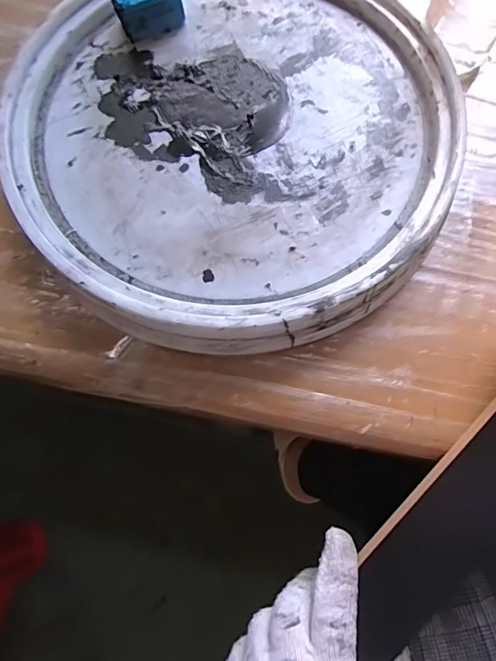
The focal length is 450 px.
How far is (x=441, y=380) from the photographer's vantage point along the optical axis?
0.27 m

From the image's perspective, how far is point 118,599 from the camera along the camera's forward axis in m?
1.03

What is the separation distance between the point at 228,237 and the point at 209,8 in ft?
0.62

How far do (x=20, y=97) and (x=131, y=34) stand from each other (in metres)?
0.09

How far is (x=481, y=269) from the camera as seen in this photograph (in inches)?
11.24

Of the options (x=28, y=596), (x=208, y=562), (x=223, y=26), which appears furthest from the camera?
(x=208, y=562)

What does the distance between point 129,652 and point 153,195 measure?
1143 millimetres

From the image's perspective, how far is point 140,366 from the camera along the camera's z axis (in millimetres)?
274

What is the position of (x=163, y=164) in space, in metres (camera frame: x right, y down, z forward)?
(-0.054, -0.108, 0.297)

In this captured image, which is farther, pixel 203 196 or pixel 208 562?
pixel 208 562

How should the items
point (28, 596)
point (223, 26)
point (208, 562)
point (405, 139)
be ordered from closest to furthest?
point (405, 139), point (223, 26), point (28, 596), point (208, 562)

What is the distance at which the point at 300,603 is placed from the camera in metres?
0.24

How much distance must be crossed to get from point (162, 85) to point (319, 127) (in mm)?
113

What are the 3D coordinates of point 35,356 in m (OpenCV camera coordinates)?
(-0.129, 0.016, 0.284)

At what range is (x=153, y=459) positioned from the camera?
3.785 feet

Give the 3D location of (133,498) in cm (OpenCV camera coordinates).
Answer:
(-27.3, 40.7, 109.9)

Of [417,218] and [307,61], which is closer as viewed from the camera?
[417,218]

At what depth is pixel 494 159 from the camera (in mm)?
306

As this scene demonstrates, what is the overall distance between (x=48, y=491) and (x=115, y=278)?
85.4cm

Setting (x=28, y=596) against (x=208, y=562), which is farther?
(x=208, y=562)

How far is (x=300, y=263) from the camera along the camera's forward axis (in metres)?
0.27

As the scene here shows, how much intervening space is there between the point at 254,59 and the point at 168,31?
0.07 meters

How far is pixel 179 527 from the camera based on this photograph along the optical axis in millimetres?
1142
